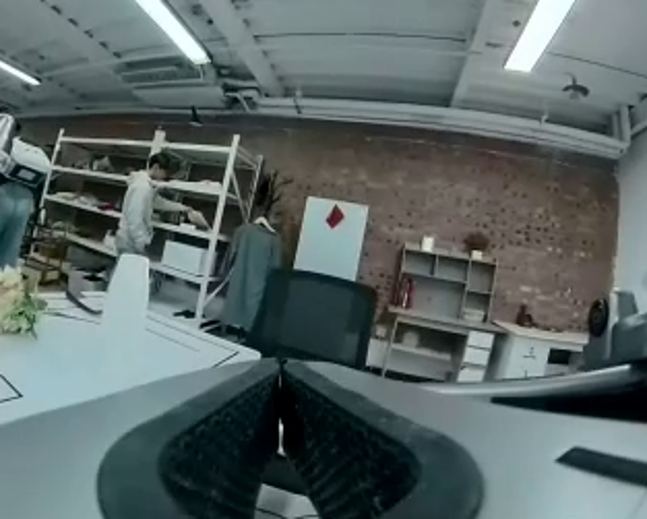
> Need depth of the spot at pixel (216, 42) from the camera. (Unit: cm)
237cm from the camera.
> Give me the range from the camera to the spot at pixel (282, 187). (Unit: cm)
It's about 323cm away.
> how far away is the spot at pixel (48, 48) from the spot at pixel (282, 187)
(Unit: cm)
It comes to 345cm.
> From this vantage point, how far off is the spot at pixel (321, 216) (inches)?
Roughly 100in from the viewpoint.
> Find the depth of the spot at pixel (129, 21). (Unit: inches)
Maybe 81in.
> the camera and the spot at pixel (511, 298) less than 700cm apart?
yep
